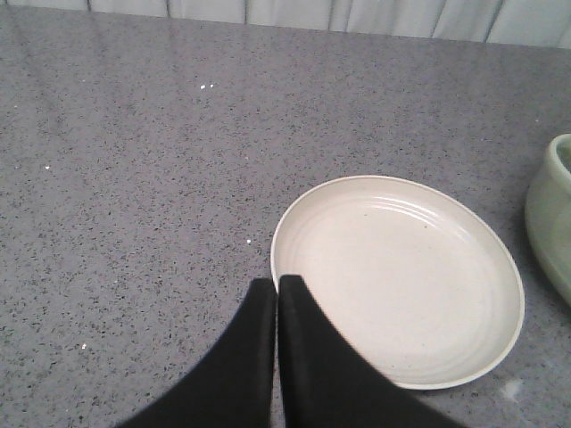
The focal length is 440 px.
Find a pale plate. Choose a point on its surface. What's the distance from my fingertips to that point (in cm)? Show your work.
Where the fingertips would meet: pixel (276, 305), depth ≈ 12.0 cm
Pale plate: pixel (413, 278), depth ≈ 36.7 cm
Forward = object depth − fingertip depth = 36.7 − 12.0 = 24.7 cm
Right of the fingertips ≈ 11.3 cm
Down from the fingertips ≈ 3.9 cm
Straight-line distance = √(forward² + right² + down²) = √(24.7² + 11.3² + 3.9²) = 27.4 cm
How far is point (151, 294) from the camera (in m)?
0.35
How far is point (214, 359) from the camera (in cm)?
7.9
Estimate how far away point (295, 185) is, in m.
0.45
